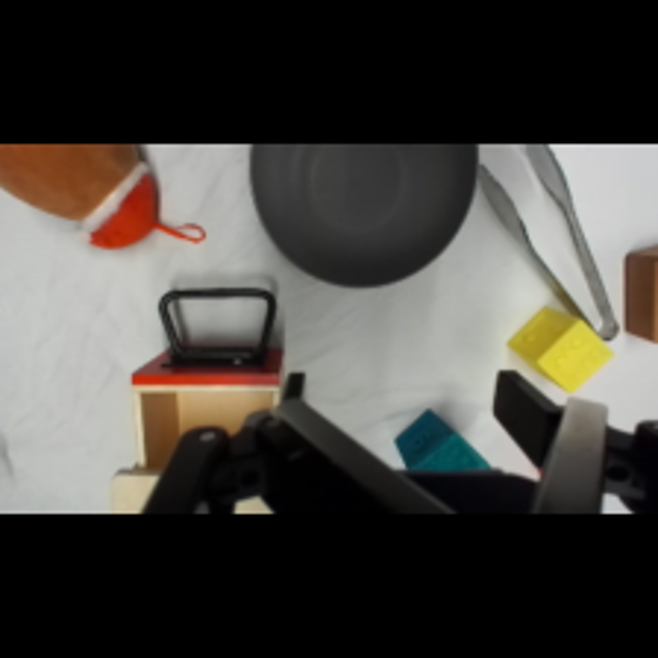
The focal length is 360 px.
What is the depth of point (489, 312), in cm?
38.3
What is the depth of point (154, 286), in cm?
34.7
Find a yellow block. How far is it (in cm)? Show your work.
Location: (559, 345)
Opposite edges: (537, 373), (587, 323)
Size in the image = √((587 - 537)² + (373 - 323)²) = 71 px
Real size ≈ 6.5 cm
Distance from the camera = focal length · real size / size in the image = 360 · 6.5 / 71 = 33.0 cm
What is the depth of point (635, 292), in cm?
37.2
